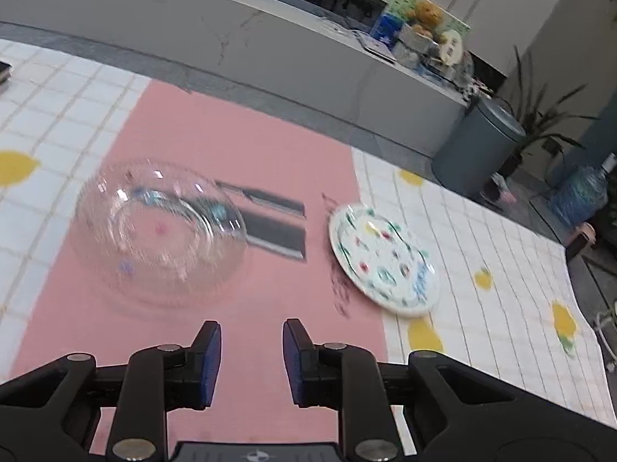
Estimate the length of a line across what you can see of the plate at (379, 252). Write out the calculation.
True size ≈ 14.9 cm
Edges: (338, 207), (429, 310)
Apparent size = √((429 − 338)² + (310 − 207)²) = 137 px
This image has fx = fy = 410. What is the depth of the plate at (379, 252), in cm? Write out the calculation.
Distance = focal length × true size ÷ apparent size = 410 × 14.9 ÷ 137 = 44.6 cm
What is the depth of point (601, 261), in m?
2.041
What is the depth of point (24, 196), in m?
0.316
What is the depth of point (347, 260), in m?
0.404
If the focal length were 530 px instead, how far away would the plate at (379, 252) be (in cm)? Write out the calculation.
Distance = focal length × true size ÷ apparent size = 530 × 14.9 ÷ 137 = 57.6 cm
